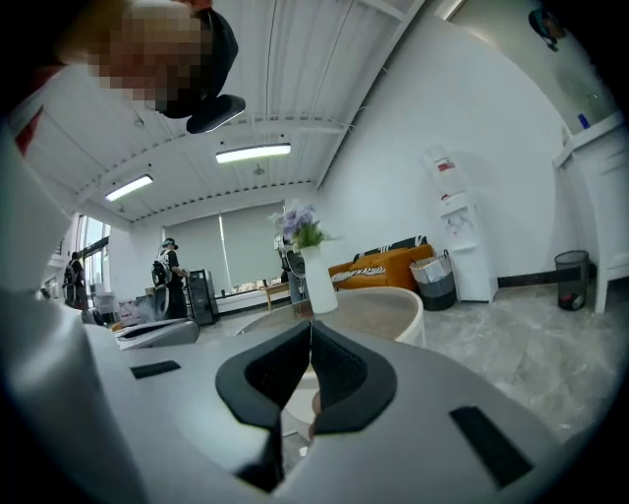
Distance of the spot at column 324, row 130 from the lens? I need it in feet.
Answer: 6.5 feet
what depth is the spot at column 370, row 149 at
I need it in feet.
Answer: 6.1 feet
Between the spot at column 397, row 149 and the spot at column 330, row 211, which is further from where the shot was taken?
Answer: the spot at column 330, row 211
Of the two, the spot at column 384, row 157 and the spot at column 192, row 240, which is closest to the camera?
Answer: the spot at column 384, row 157
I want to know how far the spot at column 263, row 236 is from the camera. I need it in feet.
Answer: 11.5 feet
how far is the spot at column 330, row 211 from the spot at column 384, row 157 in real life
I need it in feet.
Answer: 6.6 feet
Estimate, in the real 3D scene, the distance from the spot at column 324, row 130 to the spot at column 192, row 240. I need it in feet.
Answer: 12.3 feet
